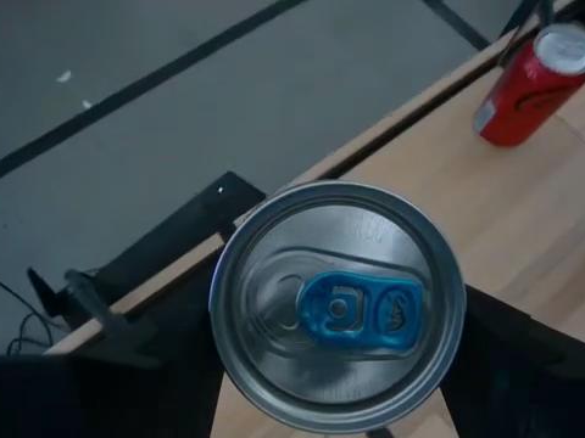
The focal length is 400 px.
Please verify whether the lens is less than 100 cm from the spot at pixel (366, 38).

No.

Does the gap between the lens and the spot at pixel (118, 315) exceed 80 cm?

No.

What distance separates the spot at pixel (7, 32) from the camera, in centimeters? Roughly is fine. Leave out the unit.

166

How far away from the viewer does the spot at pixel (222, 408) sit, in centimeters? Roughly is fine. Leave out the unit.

40

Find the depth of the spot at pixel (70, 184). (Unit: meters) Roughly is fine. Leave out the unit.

1.41

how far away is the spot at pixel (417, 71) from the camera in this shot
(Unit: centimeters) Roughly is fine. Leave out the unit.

159

